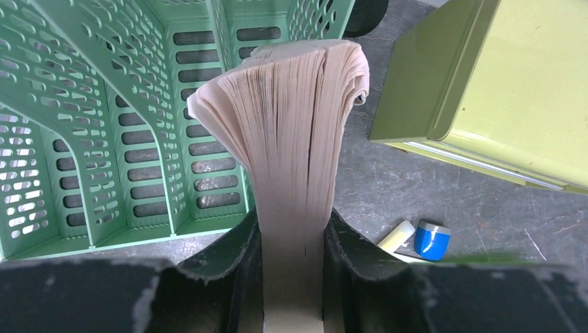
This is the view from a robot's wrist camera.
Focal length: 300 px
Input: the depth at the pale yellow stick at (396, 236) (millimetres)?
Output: 436 mm
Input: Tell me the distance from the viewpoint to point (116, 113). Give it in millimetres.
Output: 373 mm
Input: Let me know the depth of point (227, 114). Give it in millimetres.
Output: 100 mm
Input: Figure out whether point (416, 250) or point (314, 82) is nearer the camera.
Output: point (314, 82)
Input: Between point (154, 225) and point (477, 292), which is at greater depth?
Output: point (154, 225)
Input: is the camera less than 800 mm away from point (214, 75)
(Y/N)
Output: Y
